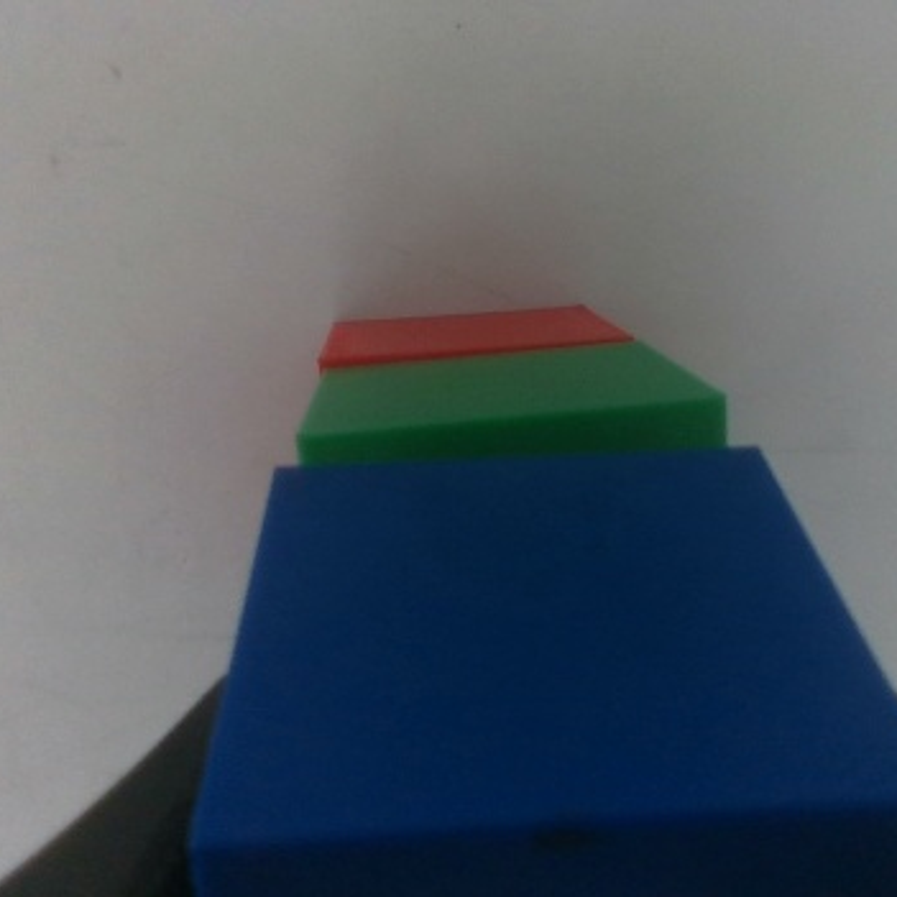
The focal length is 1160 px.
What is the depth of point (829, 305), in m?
0.241
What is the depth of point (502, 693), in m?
0.103
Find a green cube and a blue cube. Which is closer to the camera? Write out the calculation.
Green cube: at (512, 407), depth ≈ 16.7 cm
Blue cube: at (566, 678), depth ≈ 10.6 cm
Comparison: 10.6 < 16.7
Answer: blue cube
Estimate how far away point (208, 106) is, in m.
0.213
